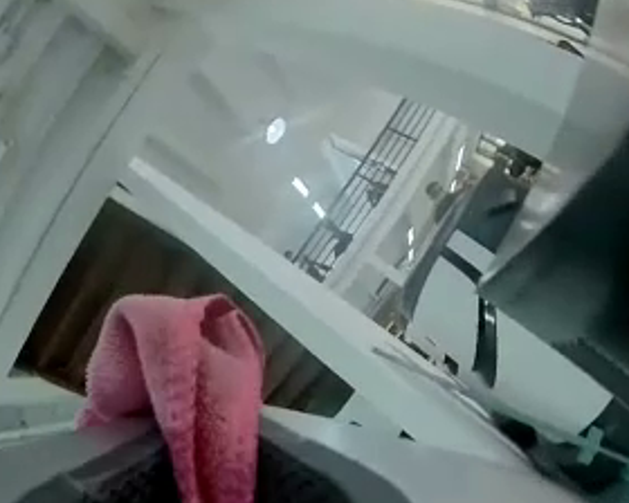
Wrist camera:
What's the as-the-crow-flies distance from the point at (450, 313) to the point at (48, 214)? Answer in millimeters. Approximately 1736 millimeters.
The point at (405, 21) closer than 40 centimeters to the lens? No.
